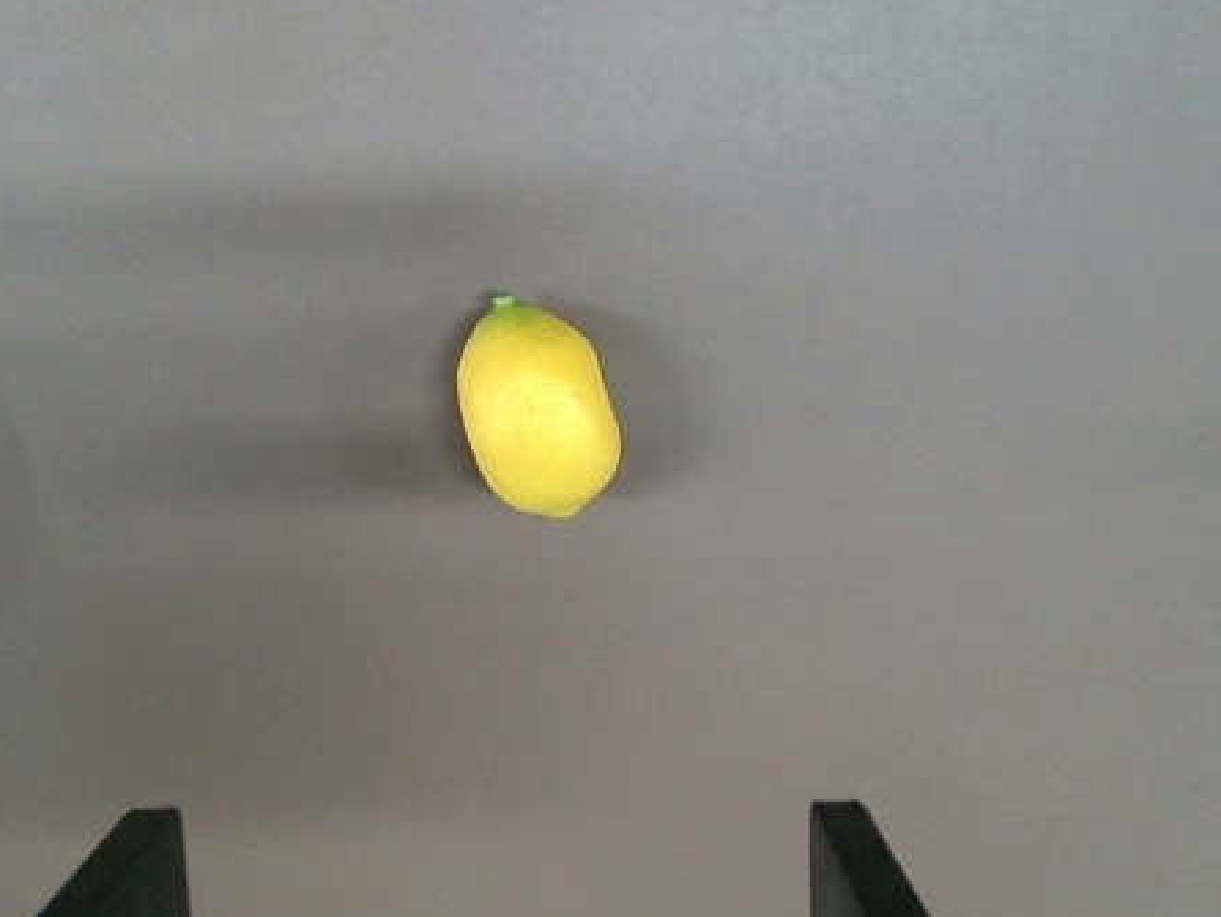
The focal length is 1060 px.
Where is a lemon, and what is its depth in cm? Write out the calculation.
Position in the image: (537, 406)
Edges: (500, 296), (569, 515)
Size in pixels = sqrt((569 - 500)^2 + (515 - 296)^2) = 230 px
Real size ≈ 9.3 cm
Depth = focal length * real size / size in pixels = 1060 * 9.3 / 230 = 42.9 cm
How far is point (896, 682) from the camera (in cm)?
49.8
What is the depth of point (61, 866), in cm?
54.2
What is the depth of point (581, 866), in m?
0.53
